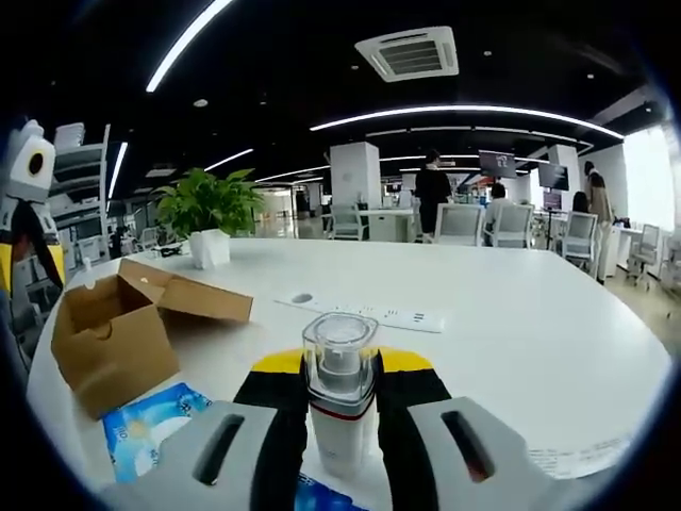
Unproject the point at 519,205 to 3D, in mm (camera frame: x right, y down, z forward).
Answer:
(1813, -460, 1721)

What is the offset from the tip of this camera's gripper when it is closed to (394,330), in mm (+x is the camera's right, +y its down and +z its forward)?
(60, 53, 159)

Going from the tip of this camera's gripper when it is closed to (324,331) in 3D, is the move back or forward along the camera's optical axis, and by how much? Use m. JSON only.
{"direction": "back", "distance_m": 0.037}

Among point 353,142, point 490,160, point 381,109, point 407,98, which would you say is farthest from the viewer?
point 353,142

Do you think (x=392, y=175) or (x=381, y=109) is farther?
(x=392, y=175)

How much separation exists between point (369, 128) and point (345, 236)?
2.973 metres

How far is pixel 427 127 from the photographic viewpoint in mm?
4268

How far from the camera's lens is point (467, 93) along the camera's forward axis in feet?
8.021

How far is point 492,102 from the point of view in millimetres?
2507

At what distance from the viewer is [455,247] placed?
2.421ft

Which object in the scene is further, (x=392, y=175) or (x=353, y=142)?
(x=392, y=175)

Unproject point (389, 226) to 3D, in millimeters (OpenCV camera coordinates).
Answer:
(685, -355, 3136)

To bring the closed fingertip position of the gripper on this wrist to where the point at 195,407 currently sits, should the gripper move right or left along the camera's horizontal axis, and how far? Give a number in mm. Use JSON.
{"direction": "left", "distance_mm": 123}

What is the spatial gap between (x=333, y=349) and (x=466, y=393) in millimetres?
171

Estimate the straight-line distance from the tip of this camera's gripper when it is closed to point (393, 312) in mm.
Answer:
223

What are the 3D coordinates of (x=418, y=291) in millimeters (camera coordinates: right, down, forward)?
(147, 76, 406)

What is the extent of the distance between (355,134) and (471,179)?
133.97 inches

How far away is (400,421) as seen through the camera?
51mm

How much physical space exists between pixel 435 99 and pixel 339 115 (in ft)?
5.827

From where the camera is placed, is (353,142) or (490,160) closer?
(490,160)

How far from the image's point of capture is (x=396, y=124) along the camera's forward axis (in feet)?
14.298

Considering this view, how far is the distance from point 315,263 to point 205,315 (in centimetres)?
43.2

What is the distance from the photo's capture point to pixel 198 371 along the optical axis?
0.650 feet

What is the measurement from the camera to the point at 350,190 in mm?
5479

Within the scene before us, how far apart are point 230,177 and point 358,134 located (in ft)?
16.710

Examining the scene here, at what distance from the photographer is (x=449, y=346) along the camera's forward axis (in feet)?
0.763

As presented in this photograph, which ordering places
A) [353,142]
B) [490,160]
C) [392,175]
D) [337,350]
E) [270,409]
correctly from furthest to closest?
[392,175] > [353,142] > [490,160] > [337,350] > [270,409]
